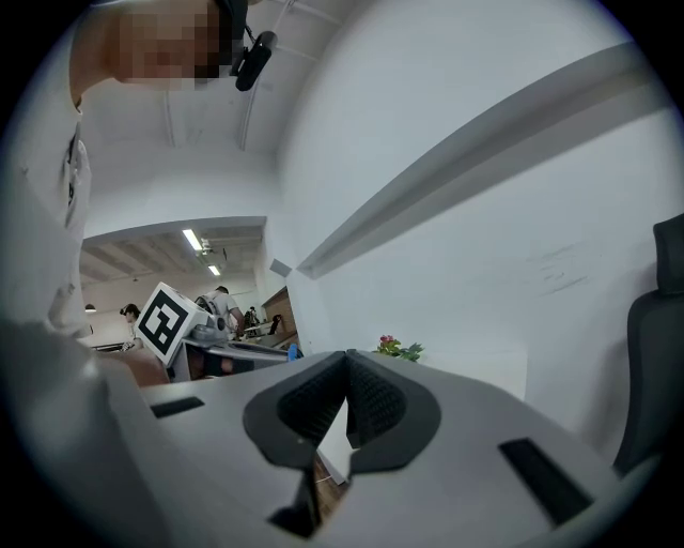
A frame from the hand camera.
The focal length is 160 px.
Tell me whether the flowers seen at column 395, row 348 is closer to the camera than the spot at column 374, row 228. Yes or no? yes
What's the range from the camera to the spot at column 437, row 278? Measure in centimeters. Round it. about 61 cm
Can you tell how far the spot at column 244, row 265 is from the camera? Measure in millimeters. about 4843 mm
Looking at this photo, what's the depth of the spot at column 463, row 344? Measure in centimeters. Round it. about 53 cm
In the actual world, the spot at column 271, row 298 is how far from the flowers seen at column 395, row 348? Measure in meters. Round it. about 3.21 m
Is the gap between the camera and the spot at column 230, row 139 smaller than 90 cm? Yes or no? no
